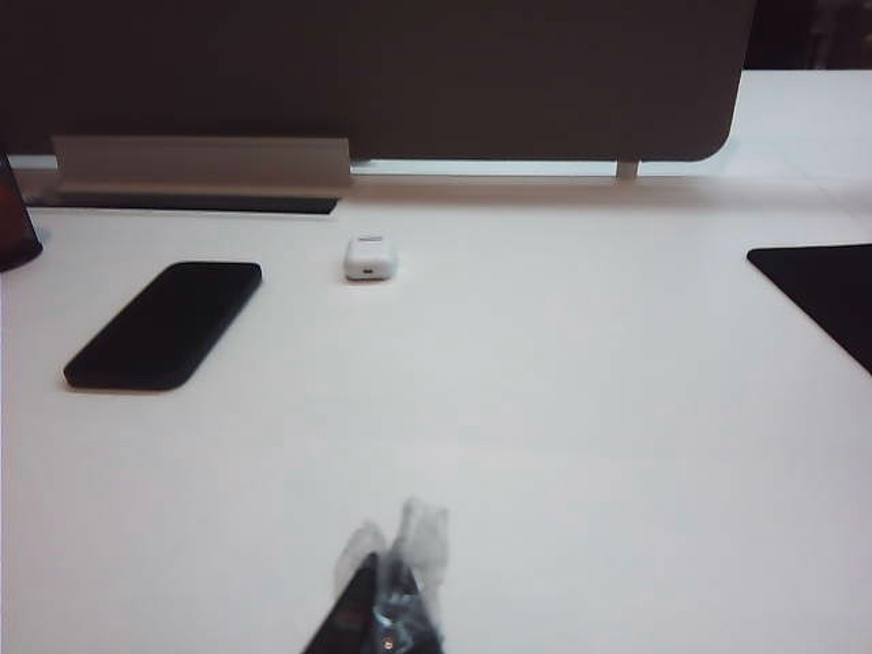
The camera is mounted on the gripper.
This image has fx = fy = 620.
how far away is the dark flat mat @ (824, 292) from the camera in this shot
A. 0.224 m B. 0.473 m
B

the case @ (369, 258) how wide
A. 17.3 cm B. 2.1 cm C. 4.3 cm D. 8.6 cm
C

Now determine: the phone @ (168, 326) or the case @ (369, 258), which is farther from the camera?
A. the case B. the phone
A

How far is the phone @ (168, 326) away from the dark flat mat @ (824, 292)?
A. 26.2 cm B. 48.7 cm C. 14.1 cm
B

